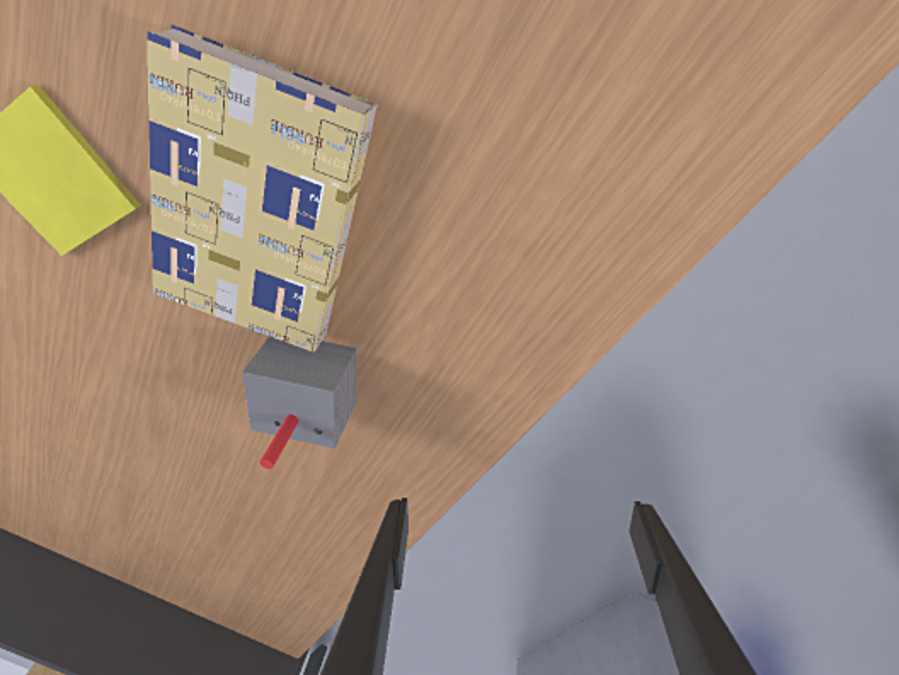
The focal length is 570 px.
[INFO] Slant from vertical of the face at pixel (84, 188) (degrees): 90
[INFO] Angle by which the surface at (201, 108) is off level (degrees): 0
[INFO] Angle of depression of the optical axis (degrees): 52
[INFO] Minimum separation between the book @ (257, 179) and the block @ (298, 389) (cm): 1
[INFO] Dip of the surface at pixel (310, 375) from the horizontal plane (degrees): 90
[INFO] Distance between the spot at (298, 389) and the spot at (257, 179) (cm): 17
